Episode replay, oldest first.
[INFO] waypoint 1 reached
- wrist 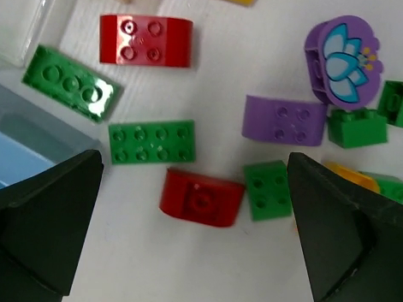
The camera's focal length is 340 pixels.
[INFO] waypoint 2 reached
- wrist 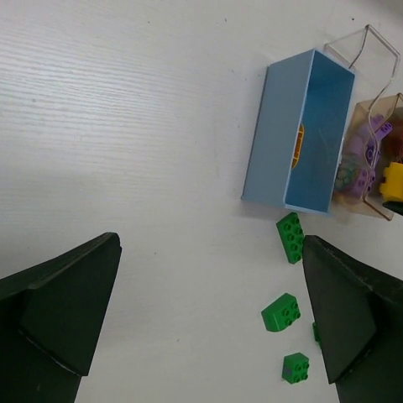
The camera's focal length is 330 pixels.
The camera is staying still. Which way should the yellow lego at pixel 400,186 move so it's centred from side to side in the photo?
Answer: left
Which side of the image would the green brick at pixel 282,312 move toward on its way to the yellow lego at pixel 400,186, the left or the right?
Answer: right
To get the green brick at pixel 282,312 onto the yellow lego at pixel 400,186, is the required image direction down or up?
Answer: up
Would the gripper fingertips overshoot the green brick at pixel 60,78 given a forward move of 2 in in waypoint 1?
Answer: no
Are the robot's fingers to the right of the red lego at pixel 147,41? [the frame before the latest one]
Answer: yes
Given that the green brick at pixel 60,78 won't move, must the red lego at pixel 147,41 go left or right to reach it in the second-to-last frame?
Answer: left
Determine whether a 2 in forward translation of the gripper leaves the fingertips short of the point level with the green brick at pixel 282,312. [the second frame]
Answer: yes
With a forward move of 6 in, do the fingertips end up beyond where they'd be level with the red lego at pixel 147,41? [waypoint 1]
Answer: yes
